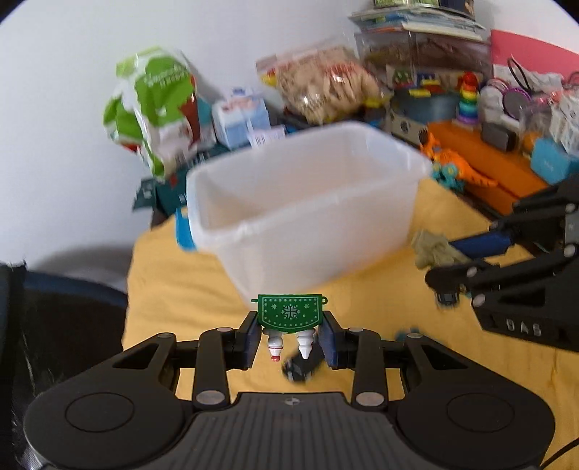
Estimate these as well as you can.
**Question:** Suppose the white bin at (294, 213) gets the label 'smaller item' and the green block at (290, 313) gets 'larger item'. Is that labeling mistaken?
**Answer:** yes

**Question:** If the length of the green block at (290, 313) is found by multiplying the length of the white bin at (294, 213) by some factor, would a factor bigger than 1 be wrong?
**Answer:** yes

